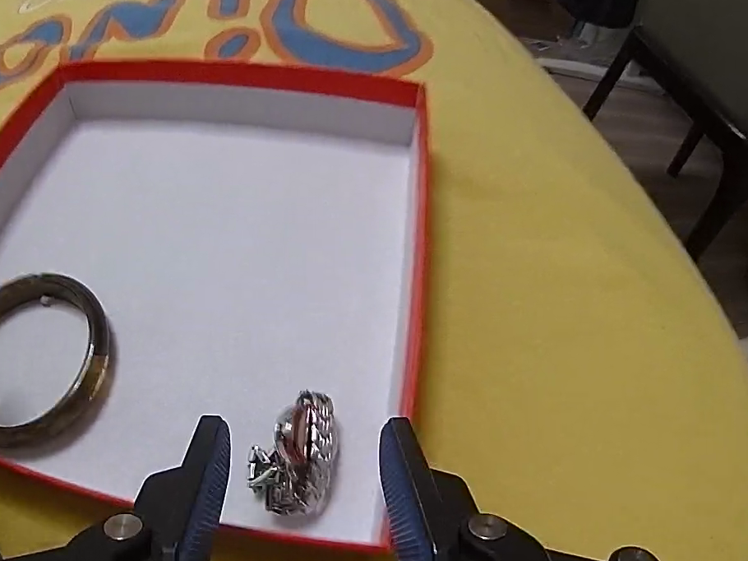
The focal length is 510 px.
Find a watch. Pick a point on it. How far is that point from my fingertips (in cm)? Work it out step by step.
Where the fingertips would meet: at (308, 441), depth ≈ 12.9 cm
Watch: at (303, 468), depth ≈ 15.3 cm
Forward = object depth - fingertip depth = 15.3 - 12.9 = 2.4 cm
Right of the fingertips ≈ -0.1 cm
Down from the fingertips ≈ 1.6 cm
Straight-line distance = sqrt(forward^2 + right^2 + down^2) = sqrt(2.4^2 + (-0.1)^2 + 1.6^2) = 2.9 cm
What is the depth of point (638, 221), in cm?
25.1
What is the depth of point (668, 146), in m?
1.178
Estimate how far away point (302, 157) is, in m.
0.251
